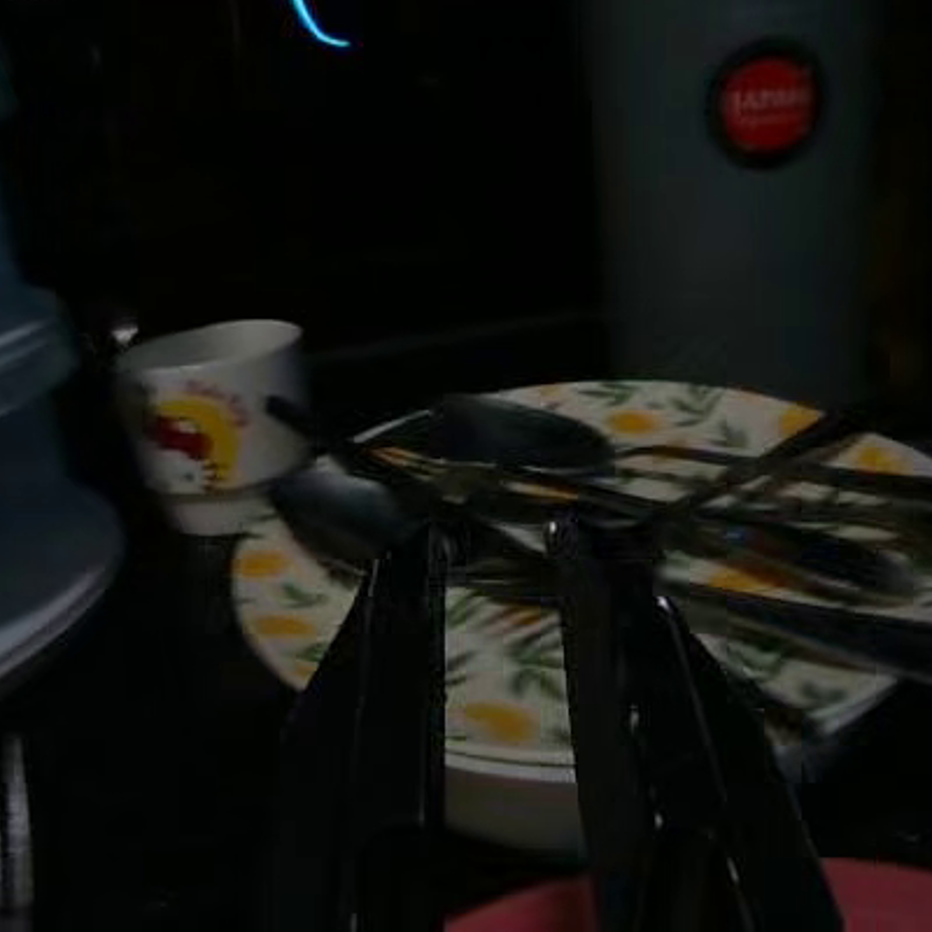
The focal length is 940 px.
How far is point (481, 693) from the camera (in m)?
0.204
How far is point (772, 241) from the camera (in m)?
0.370
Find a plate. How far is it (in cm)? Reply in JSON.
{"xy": [504, 651], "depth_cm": 21.8}
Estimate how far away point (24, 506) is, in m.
0.395
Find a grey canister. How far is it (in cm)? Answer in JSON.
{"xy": [725, 1], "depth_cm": 34.6}
